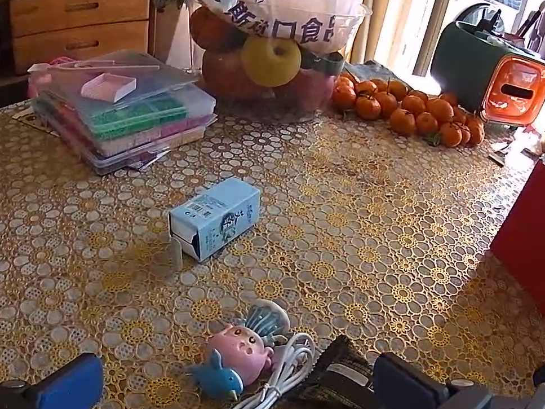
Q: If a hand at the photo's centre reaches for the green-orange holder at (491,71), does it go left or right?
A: right
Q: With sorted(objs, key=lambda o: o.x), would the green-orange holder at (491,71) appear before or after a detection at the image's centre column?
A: after
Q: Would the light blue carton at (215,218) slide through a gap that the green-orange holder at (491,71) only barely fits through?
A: yes
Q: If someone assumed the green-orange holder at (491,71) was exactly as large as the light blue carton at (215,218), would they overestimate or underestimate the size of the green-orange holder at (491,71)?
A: underestimate
